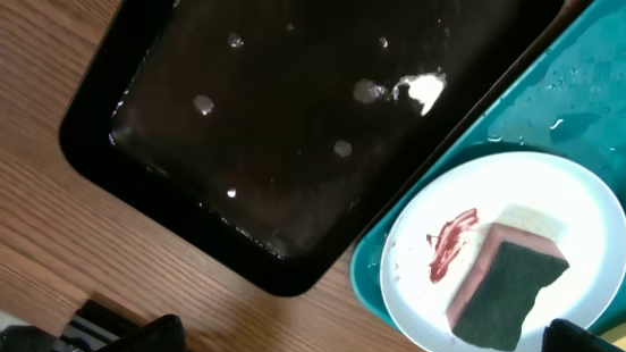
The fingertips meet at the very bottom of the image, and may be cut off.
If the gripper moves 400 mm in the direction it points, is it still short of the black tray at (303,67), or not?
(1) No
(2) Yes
(1)
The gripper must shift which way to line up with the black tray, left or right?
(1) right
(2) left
(2)
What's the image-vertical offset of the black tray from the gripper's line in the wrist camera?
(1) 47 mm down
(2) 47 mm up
(2)
